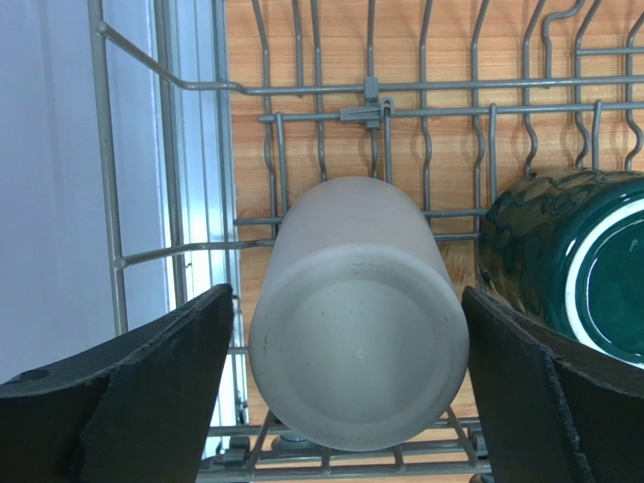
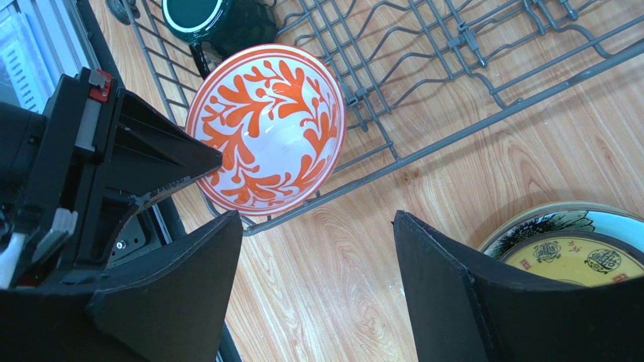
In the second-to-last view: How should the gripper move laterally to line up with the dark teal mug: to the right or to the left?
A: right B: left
A
